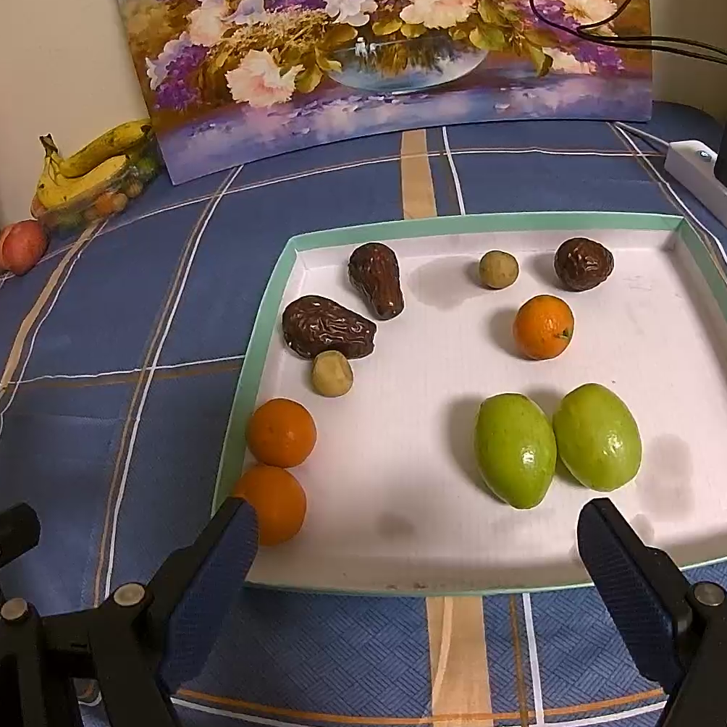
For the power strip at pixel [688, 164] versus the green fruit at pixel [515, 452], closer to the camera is the green fruit.
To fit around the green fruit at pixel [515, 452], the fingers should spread 4 centimetres.
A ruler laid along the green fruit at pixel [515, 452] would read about 5 centimetres.
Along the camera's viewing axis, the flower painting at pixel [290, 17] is 33 centimetres out.
